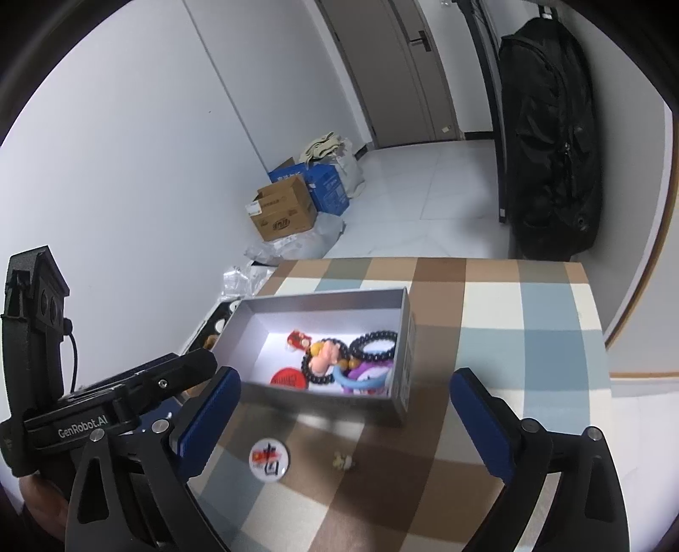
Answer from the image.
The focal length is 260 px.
[INFO] lens-to-spot at (256, 325) distance: 292 mm
[INFO] larger camera distance the spot at (334, 73) or the spot at (557, 242): the spot at (334, 73)
[INFO] the spot at (368, 119) distance from viewpoint: 2044 mm
[INFO] the spot at (536, 297) depth from viewpoint: 216 mm
[INFO] dist the spot at (475, 128) to the spot at (536, 297): 2279 mm
[INFO] the spot at (341, 342) z-depth: 259 mm
[INFO] camera depth of the spot at (475, 128): 1721 mm
[INFO] 3D distance between the spot at (341, 342) and the spot at (256, 325): 106 mm
